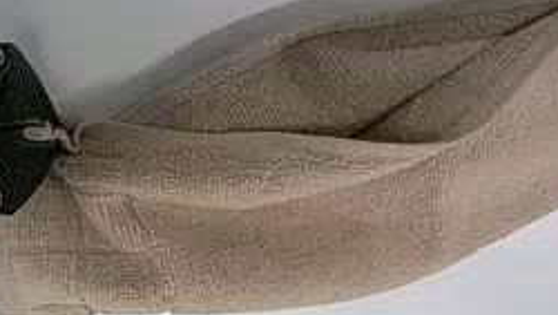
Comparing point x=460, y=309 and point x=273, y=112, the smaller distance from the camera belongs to point x=273, y=112.
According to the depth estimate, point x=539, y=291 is 32.1 centimeters from the camera.
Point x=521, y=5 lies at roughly 25.2 centimeters from the camera.
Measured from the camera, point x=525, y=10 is 25.2 centimeters away.
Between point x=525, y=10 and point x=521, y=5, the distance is 0.3 centimeters.
